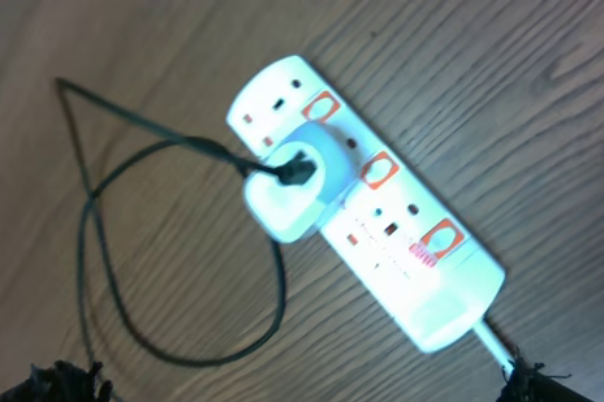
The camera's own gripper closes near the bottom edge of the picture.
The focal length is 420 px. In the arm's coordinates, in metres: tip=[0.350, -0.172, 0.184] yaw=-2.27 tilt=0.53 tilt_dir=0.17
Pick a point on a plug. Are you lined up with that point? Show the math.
Plug: pixel (294, 197)
Where the gripper would land: (420, 268)
Gap right in the picture: about -0.066 m
Gap up in the picture: about 0.041 m
Picture right, in the arm's axes = (cos(yaw), sin(yaw)) = (cos(-2.27), sin(-2.27)) = (-0.644, -0.765)
Picture up, in the arm's axes = (-sin(yaw), cos(yaw)) = (0.765, -0.644)
Move = gap right * picture right + gap up * picture up = -0.066 * (-0.644, -0.765) + 0.041 * (0.765, -0.644) = (0.074, 0.024) m
New position = tip + move = (0.350, -0.172) + (0.074, 0.024) = (0.424, -0.148) m
Length of the move = sqrt(0.074^2 + 0.024^2) = 0.078 m
Lined up (within 0.02 m)? 0.078 >= 0.02, so no
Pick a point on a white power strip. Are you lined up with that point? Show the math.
White power strip: pixel (422, 264)
Where the gripper would land: (420, 268)
Gap right in the picture: about 0.001 m
Gap up in the picture: about 0.002 m
Picture right, in the arm's axes = (cos(yaw), sin(yaw)) = (cos(-2.27), sin(-2.27)) = (-0.644, -0.765)
Picture up, in the arm's axes = (-sin(yaw), cos(yaw)) = (0.765, -0.644)
Move = gap right * picture right + gap up * picture up = 0.001 * (-0.644, -0.765) + 0.002 * (0.765, -0.644) = (0.001, -0.002) m
New position = tip + move = (0.350, -0.172) + (0.001, -0.002) = (0.351, -0.174) m
Length of the move = sqrt(0.001^2 + (-0.002)^2) = 0.002 m
Lined up (within 0.02 m)? 0.002 < 0.02, so yes
